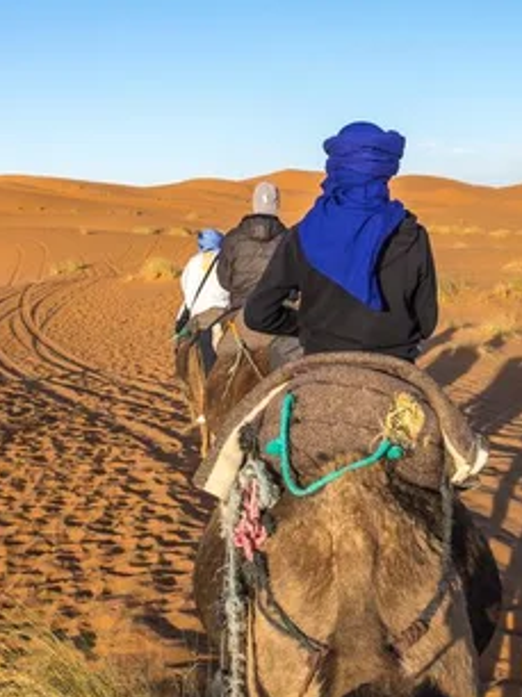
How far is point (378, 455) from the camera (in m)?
2.604
